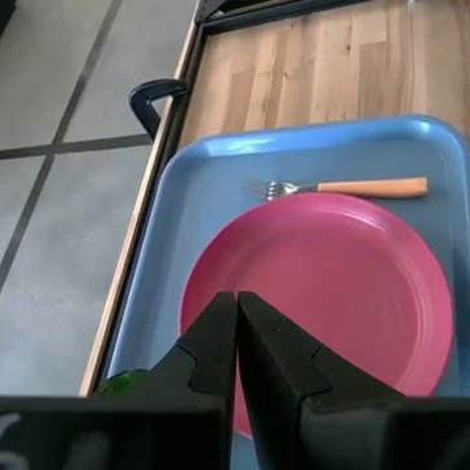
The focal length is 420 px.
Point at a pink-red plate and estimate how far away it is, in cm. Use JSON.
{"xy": [317, 250], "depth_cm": 44.8}
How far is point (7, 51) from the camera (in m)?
3.089
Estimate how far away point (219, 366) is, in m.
0.066
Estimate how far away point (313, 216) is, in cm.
45.5
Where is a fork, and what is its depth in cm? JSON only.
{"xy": [401, 188], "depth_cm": 43.8}
